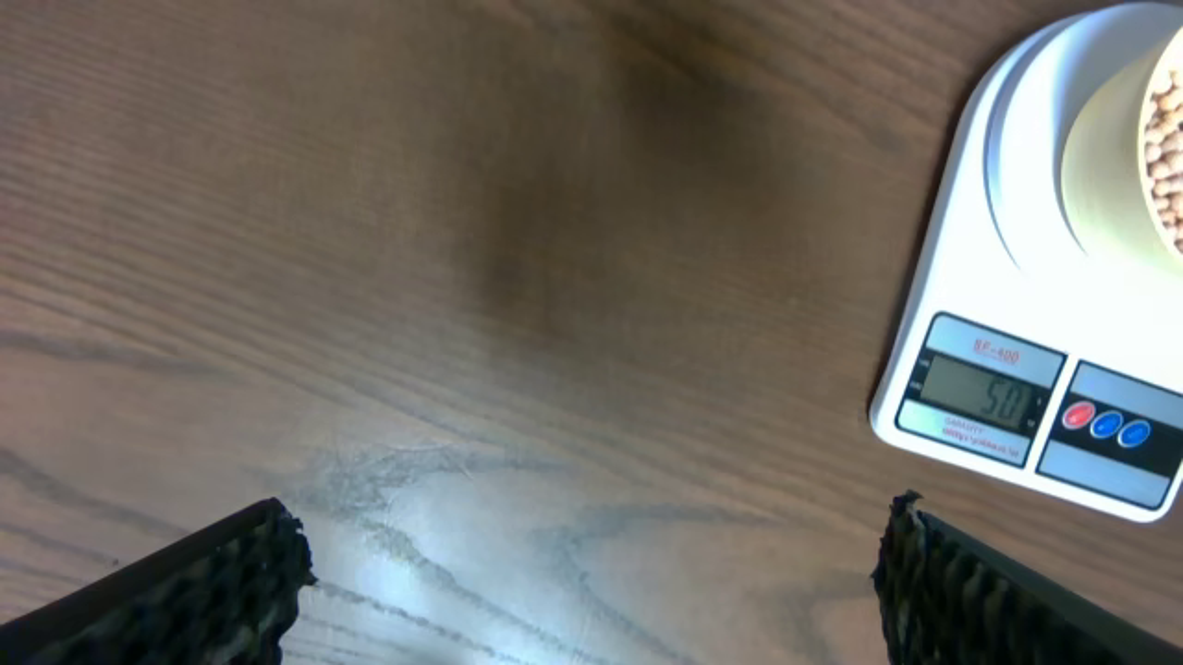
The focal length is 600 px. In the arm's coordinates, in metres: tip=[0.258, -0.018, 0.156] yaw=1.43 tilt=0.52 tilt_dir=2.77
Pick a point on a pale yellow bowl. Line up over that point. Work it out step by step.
Pale yellow bowl: pixel (1122, 237)
Spot straight below the gripper: (543, 428)
Error right in the picture ≈ 0.218 m
Error up in the picture ≈ 0.079 m
Picture right, in the arm's axes = (cos(yaw), sin(yaw)) = (cos(1.43), sin(1.43)) = (0.140, 0.990)
Picture up, in the arm's axes = (-sin(yaw), cos(yaw)) = (-0.990, 0.140)
Move = error right * picture right + error up * picture up = 0.218 * (0.140, 0.990) + 0.079 * (-0.990, 0.140) = (-0.048, 0.227) m
Goal = tip + move = (0.258, -0.018) + (-0.048, 0.227) = (0.210, 0.209) m
Length of the move = sqrt((-0.048)^2 + 0.227^2) = 0.232 m
Already lined up (within 0.02 m)? 0.232 >= 0.02, so no
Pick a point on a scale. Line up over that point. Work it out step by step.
Scale: pixel (1028, 394)
Spot straight below the gripper: (543, 428)
Error right in the picture ≈ 0.215 m
Error up in the picture ≈ 0.016 m
Picture right, in the arm's axes = (cos(yaw), sin(yaw)) = (cos(1.43), sin(1.43)) = (0.140, 0.990)
Picture up, in the arm's axes = (-sin(yaw), cos(yaw)) = (-0.990, 0.140)
Move = error right * picture right + error up * picture up = 0.215 * (0.140, 0.990) + 0.016 * (-0.990, 0.140) = (0.014, 0.215) m
Goal = tip + move = (0.258, -0.018) + (0.014, 0.215) = (0.272, 0.197) m
Length of the move = sqrt(0.014^2 + 0.215^2) = 0.215 m
Already lined up (within 0.02 m)? 0.215 >= 0.02, so no
